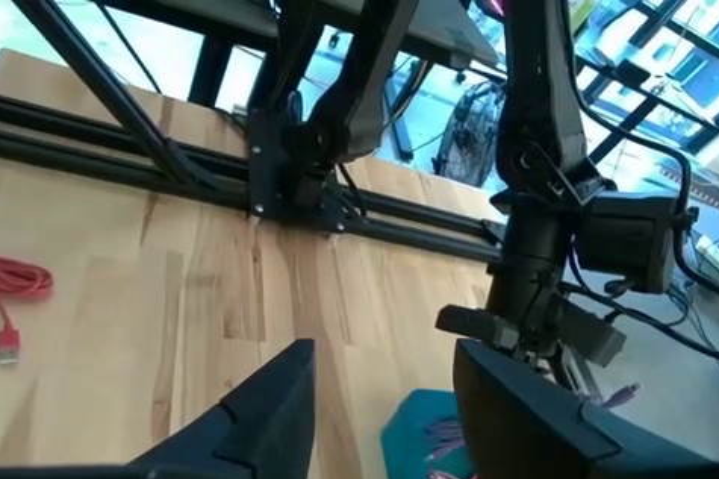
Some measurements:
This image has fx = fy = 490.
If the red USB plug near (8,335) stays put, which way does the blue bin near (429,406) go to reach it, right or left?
Left

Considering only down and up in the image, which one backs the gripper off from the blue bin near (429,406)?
Up

